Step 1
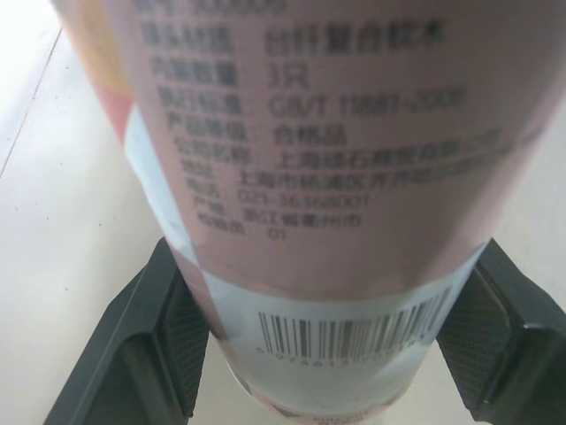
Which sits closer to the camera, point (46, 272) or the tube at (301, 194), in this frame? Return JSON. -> {"result": "tube at (301, 194)"}
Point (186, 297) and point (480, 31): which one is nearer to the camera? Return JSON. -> {"result": "point (480, 31)"}
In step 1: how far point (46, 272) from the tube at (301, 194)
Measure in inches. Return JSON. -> {"result_in": 5.4}
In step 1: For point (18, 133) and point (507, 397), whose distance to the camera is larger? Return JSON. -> {"result": "point (18, 133)"}
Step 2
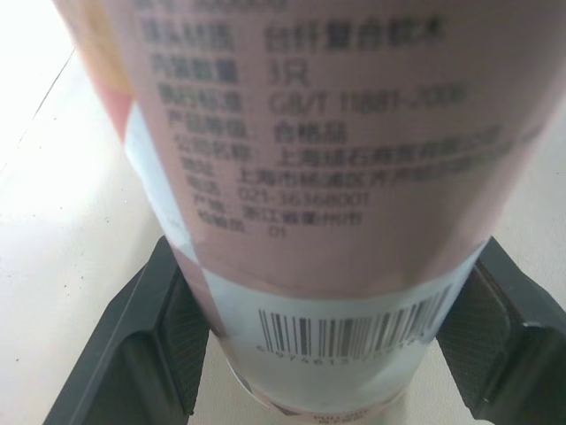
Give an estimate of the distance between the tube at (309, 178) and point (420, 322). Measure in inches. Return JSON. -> {"result_in": 1.3}
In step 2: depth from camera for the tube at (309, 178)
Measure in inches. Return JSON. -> {"result_in": 1.7}
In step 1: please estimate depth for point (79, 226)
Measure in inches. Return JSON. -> {"result_in": 5.7}
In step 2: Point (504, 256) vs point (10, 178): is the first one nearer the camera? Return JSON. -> {"result": true}
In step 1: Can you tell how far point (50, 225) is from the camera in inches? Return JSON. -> {"result_in": 5.9}
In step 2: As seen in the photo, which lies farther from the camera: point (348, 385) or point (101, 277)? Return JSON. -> {"result": "point (101, 277)"}
